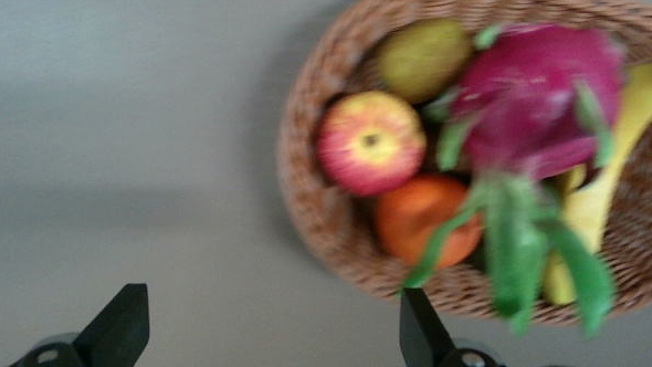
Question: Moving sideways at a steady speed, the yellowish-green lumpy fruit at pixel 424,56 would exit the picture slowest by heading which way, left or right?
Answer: left

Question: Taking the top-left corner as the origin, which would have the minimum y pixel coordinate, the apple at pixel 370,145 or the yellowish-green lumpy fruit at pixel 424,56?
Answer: the yellowish-green lumpy fruit

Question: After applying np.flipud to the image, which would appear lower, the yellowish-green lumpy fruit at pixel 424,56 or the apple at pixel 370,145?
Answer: the yellowish-green lumpy fruit

